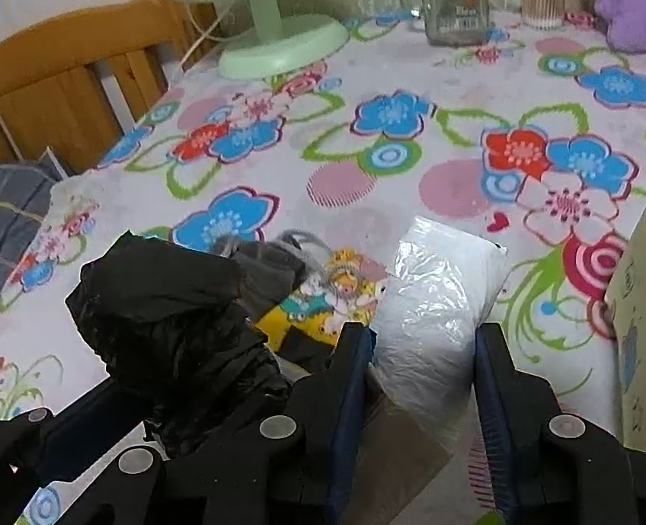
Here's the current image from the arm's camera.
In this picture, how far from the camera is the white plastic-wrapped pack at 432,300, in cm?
It's about 11.5 cm away.

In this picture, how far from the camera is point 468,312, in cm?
It's about 11.3 cm away.

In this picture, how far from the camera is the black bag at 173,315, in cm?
It's about 12.4 cm away.

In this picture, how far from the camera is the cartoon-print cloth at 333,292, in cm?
It's about 23.9 cm away.

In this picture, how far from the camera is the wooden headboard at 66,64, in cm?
It's about 75.2 cm away.

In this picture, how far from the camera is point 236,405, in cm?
It's about 12.8 cm away.

